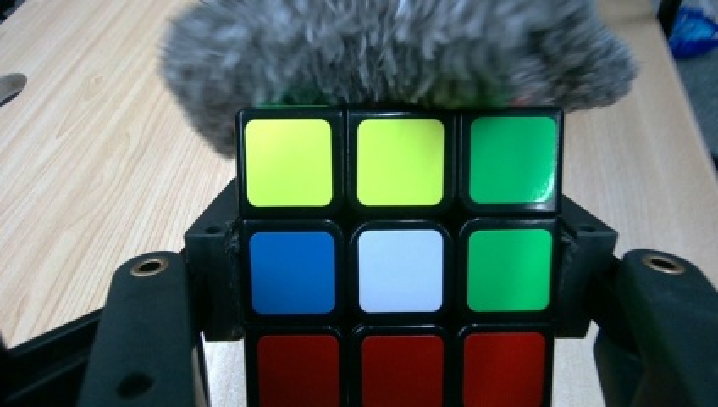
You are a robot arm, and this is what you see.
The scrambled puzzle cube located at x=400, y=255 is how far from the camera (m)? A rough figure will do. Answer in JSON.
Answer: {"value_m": 0.08}
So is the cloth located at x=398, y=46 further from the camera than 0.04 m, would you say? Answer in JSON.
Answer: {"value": true}
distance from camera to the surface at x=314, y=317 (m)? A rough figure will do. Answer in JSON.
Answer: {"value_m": 0.08}
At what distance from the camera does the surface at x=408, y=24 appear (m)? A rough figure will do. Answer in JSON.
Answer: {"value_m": 0.07}
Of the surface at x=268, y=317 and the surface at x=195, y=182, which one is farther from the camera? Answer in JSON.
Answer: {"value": "surface at x=195, y=182"}
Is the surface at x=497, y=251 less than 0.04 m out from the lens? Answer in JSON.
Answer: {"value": false}
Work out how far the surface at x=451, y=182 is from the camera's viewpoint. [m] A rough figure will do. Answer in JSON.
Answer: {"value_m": 0.07}
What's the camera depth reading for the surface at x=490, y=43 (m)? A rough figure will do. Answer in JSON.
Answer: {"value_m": 0.07}
